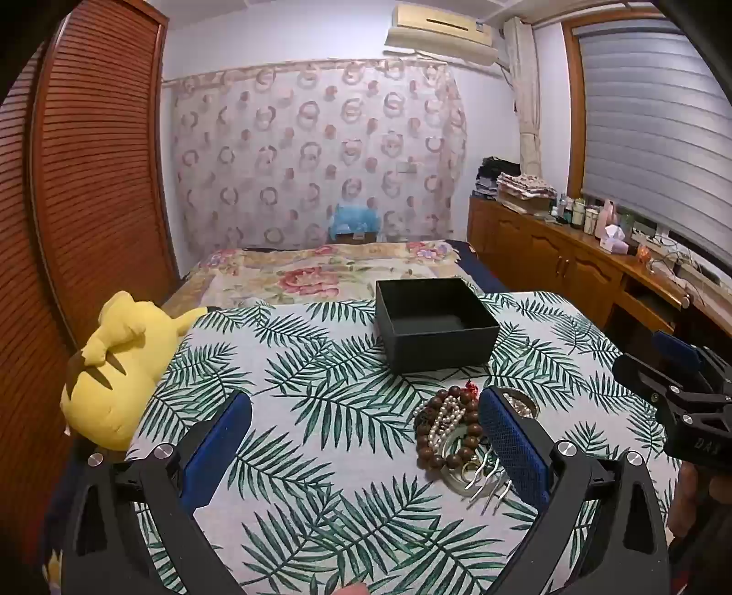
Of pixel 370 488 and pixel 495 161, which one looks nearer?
pixel 370 488

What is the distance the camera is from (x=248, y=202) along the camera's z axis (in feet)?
6.214

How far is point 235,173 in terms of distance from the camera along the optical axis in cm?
176.0

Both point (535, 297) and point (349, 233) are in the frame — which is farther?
point (349, 233)

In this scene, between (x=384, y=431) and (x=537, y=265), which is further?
(x=537, y=265)

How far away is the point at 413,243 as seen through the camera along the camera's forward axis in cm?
156.3

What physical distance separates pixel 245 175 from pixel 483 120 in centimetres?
194.4

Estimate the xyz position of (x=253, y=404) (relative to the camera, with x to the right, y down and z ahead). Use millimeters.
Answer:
(-119, 99, 271)

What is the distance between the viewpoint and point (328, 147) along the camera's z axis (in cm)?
180.9

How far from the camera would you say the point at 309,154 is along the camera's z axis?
180.6cm

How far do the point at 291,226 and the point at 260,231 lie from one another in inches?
10.00

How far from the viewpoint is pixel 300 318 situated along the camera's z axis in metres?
0.413

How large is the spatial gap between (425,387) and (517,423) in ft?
0.736

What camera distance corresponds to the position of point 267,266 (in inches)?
52.04

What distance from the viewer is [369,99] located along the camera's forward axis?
1.649 meters

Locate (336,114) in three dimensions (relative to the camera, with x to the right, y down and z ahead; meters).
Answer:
(-0.216, -1.434, 1.682)

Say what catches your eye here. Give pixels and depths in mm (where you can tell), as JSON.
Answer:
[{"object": "open black box", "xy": [435, 323], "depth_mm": 399}, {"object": "bed", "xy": [320, 270], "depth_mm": 1275}, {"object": "yellow plush toy", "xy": [121, 366]}]

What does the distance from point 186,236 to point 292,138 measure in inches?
45.62
